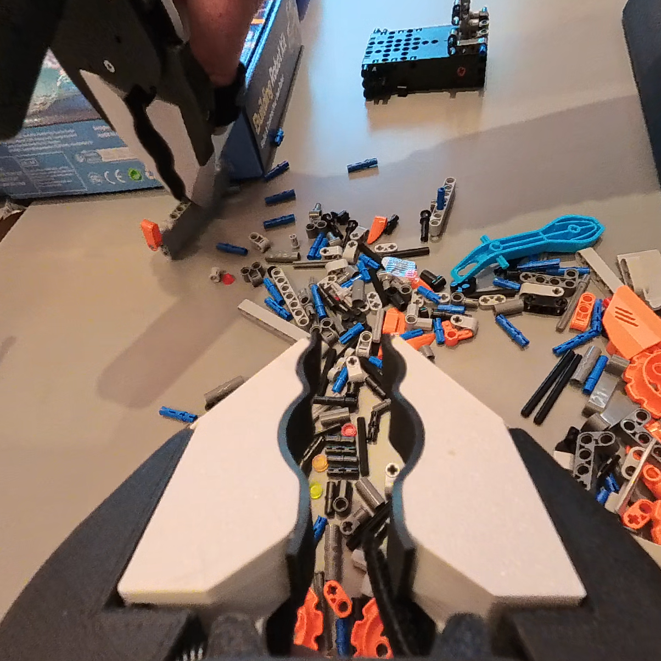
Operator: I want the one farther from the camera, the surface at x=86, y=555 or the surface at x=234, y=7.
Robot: The surface at x=234, y=7
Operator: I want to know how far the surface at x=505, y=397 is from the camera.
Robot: 8.8in
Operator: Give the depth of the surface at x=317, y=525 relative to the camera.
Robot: 7.8in
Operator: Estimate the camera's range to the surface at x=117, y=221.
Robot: 15.1in
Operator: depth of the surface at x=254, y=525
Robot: 2.8in
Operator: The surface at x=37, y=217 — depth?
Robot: 16.1in
